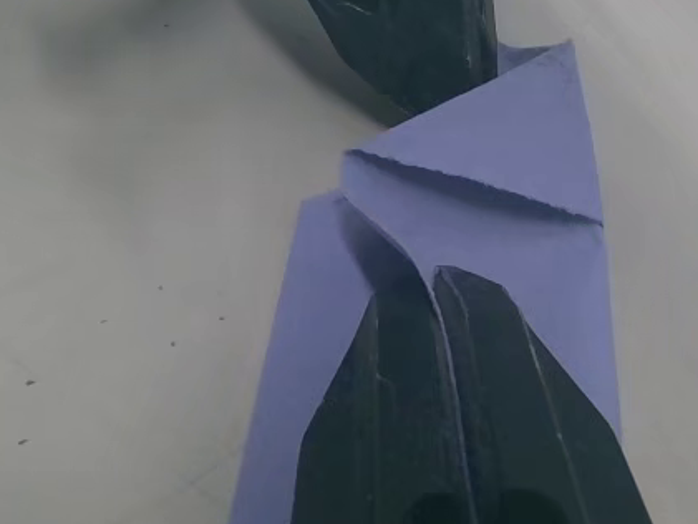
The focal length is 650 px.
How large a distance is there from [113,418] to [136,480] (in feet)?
0.033

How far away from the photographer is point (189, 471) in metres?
0.099

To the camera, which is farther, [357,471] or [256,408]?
[256,408]

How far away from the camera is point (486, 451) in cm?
6.3

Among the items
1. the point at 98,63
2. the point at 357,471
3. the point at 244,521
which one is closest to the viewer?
the point at 357,471

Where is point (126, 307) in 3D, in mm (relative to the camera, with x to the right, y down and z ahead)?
(-37, 7, 111)

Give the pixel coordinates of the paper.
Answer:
(426, 267)

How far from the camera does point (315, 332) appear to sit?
103mm

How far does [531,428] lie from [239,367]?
0.183ft

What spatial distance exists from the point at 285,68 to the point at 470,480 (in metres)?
0.108

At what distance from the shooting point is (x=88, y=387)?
0.342 feet

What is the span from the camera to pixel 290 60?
0.147m

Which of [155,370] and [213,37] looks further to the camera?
[213,37]

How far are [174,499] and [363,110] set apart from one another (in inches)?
3.30

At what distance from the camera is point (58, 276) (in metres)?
0.113

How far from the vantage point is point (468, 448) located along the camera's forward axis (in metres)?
0.064

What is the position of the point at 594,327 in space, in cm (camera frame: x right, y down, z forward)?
(4.3, 1.1, 11.2)

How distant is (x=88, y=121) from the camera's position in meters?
0.132
